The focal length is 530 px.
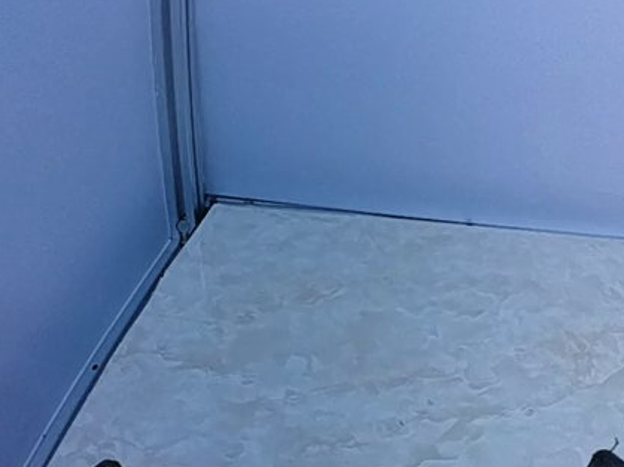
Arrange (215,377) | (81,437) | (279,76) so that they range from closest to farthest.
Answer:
(81,437) → (215,377) → (279,76)

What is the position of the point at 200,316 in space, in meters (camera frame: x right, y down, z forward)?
(-0.077, 0.056, 0.352)

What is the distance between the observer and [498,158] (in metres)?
0.457

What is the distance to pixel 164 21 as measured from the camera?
0.420m

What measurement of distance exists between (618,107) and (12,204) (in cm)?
48.0

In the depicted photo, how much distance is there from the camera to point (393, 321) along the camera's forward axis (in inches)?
13.62

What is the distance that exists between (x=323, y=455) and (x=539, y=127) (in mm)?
341

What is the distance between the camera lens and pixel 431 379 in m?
0.298

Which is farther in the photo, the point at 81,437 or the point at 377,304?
the point at 377,304

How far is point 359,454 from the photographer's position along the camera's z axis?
0.830 feet

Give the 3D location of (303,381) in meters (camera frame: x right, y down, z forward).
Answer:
(-0.006, 0.086, 0.300)

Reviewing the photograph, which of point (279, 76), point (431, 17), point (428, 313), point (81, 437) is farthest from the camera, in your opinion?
point (279, 76)

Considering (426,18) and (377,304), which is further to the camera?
(426,18)

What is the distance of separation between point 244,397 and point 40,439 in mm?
133

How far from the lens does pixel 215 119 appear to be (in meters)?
0.485

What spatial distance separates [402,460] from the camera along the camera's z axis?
0.248m

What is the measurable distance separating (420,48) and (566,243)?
0.215 m

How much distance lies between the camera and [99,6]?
1.094 feet

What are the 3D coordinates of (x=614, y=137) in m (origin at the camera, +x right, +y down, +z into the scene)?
(0.278, -0.089, 0.425)

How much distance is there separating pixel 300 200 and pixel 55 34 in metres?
0.282

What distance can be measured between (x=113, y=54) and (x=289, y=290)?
0.224 meters

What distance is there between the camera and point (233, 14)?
0.431 meters

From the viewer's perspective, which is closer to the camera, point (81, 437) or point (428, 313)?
point (81, 437)
